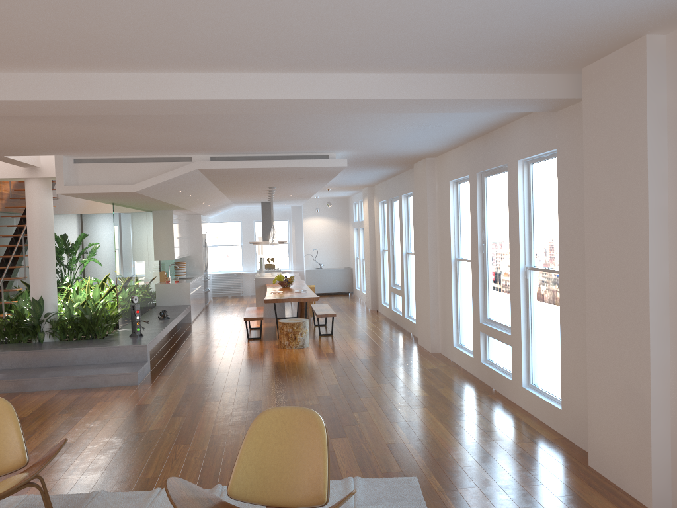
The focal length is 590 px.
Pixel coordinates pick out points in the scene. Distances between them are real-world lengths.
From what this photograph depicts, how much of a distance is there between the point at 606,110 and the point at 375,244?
907 cm

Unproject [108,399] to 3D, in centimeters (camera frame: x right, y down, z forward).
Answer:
(-246, 156, 629)

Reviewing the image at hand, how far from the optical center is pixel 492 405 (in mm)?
5654

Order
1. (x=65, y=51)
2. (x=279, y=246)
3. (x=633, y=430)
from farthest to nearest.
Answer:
1. (x=279, y=246)
2. (x=633, y=430)
3. (x=65, y=51)

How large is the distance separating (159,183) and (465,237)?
3.79 m

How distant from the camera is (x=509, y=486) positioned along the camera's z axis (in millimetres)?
3876

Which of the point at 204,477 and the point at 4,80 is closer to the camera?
the point at 4,80

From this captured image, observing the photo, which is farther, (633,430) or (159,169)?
(159,169)

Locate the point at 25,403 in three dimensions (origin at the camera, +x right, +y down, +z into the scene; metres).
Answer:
(-3.33, 1.59, 6.24)

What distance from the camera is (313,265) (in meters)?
16.6

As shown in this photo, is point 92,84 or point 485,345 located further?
point 485,345

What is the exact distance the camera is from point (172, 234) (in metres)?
11.7

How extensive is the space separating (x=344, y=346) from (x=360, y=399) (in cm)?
282

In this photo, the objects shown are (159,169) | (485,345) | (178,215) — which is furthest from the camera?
(178,215)

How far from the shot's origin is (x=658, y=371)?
3.46 m

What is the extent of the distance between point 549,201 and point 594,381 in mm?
1719

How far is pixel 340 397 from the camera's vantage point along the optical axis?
240 inches

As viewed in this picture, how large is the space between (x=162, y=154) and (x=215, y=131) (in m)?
1.65

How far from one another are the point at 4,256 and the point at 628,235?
29.6 ft

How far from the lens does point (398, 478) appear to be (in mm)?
4046

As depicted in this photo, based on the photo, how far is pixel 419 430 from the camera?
5025 millimetres

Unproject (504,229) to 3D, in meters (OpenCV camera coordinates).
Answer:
(1.70, -0.25, 6.00)

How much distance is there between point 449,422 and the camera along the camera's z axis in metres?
5.21
